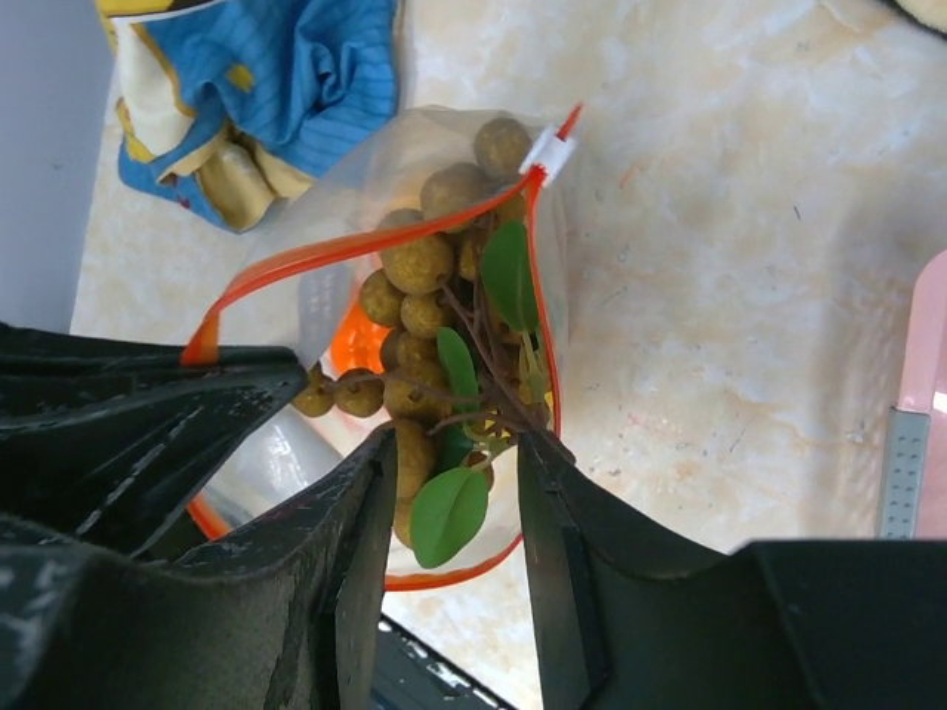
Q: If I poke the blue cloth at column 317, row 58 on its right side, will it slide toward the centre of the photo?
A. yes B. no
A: B. no
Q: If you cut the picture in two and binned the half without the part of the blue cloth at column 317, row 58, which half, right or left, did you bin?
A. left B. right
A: B. right
